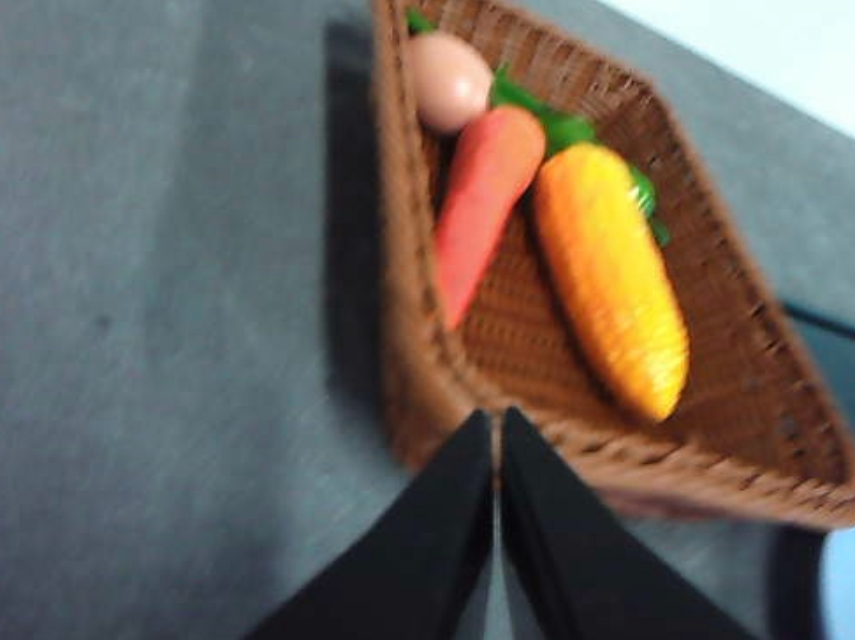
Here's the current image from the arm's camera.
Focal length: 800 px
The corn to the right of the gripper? Yes.
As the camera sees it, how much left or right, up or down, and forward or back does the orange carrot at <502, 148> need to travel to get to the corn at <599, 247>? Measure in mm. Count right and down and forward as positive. [41, 44, -16]
